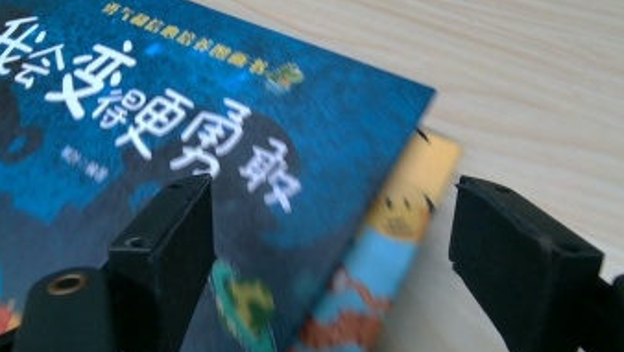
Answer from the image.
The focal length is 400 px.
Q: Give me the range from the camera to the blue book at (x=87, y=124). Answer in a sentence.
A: The estimated depth of the blue book at (x=87, y=124) from the camera is 0.158 meters.
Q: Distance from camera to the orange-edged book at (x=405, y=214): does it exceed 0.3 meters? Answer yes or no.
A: no
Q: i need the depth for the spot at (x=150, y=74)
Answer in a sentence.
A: From the viewpoint of this photo, the spot at (x=150, y=74) is 0.172 meters away.
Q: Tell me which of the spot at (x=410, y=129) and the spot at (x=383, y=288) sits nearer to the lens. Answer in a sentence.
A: Weighing the spot at (x=410, y=129) against the spot at (x=383, y=288) for camera distance, the nearer is the spot at (x=383, y=288).
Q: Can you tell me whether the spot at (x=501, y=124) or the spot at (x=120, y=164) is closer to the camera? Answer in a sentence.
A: In the comparison between the spot at (x=501, y=124) and the spot at (x=120, y=164), the closer to the camera is the spot at (x=120, y=164).
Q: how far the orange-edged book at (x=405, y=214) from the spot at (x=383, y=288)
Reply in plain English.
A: Straight-line distance, the orange-edged book at (x=405, y=214) to the spot at (x=383, y=288): 0.026 meters.
